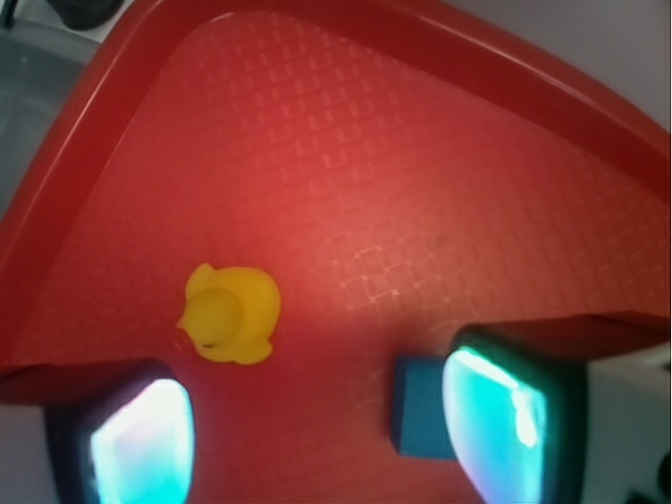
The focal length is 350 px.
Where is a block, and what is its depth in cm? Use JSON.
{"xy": [419, 421], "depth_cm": 10.6}
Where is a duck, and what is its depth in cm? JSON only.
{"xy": [232, 313], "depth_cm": 10.6}
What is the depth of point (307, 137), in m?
0.13
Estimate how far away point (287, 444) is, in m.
0.12
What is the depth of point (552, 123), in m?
0.13
